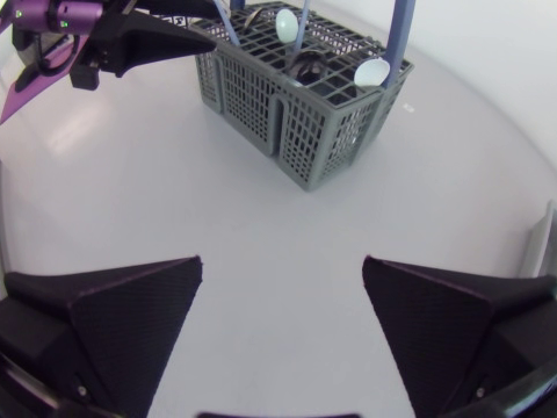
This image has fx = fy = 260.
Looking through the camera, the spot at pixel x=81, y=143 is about 11.7 in away.
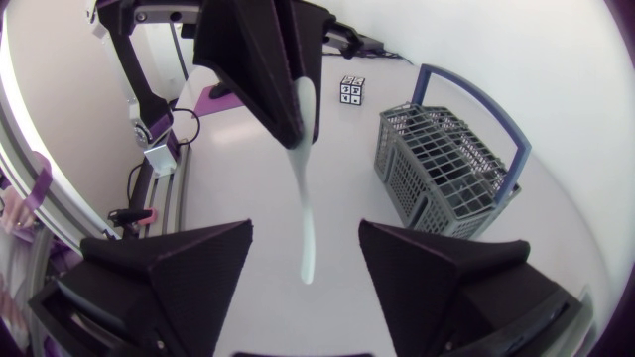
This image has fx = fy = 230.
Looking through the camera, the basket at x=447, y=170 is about 10.0 in away.
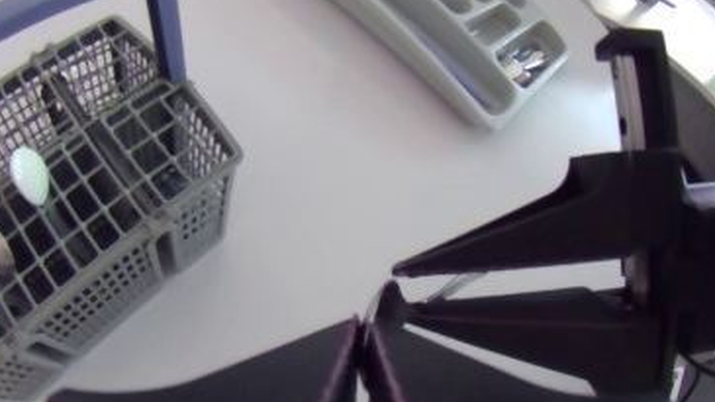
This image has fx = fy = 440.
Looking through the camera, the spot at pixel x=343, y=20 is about 19.0 in away.
